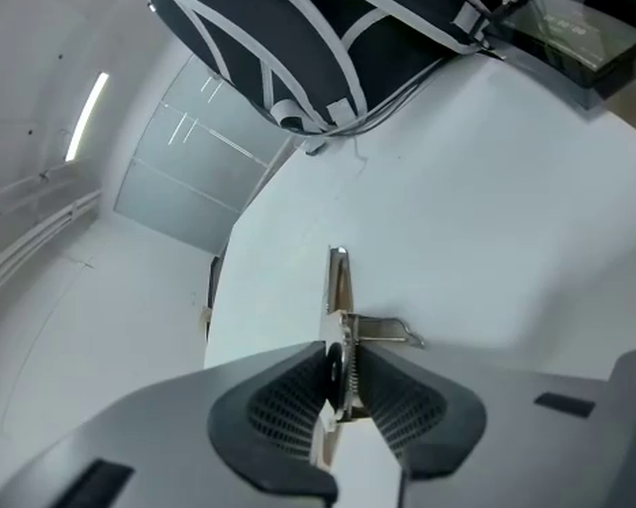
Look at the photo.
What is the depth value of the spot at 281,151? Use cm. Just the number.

343.3

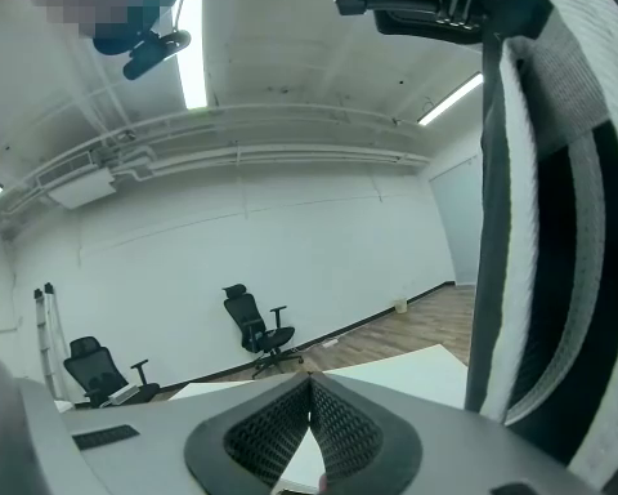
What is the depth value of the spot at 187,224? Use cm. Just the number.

239.4

